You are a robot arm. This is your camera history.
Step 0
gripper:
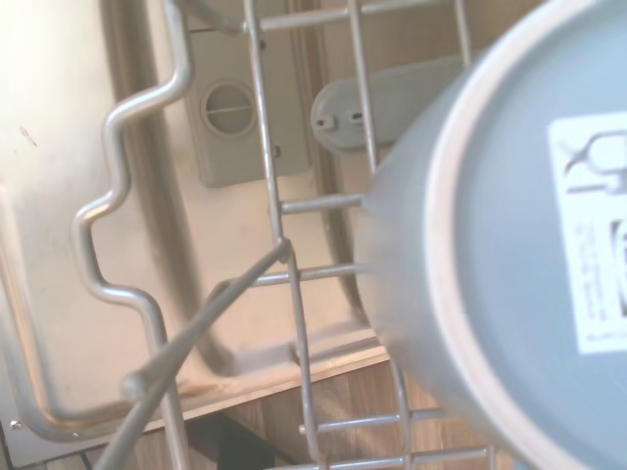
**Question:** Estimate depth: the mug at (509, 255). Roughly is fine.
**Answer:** 3 in.

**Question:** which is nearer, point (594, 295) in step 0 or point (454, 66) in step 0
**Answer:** Point (594, 295) in step 0.

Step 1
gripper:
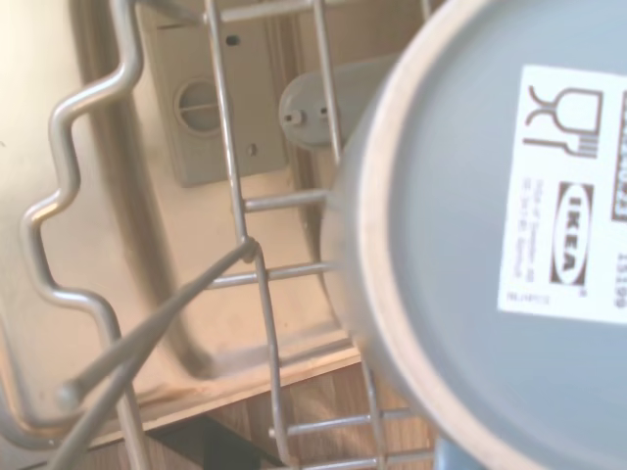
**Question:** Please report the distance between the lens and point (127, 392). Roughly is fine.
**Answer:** 6 in.

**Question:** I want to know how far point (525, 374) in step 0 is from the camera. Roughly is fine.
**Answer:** 3 in.

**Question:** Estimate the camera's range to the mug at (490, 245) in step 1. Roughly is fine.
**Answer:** 3 in.

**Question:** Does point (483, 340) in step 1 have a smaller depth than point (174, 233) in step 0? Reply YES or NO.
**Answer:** YES.

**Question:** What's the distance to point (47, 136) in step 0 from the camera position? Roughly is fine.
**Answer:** 14 in.

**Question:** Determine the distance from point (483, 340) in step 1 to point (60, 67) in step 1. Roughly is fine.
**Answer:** 13 in.

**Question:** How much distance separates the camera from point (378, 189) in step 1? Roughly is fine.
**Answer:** 3 in.

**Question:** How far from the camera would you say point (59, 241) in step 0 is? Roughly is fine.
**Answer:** 14 in.

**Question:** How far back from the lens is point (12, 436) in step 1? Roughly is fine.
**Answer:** 15 in.

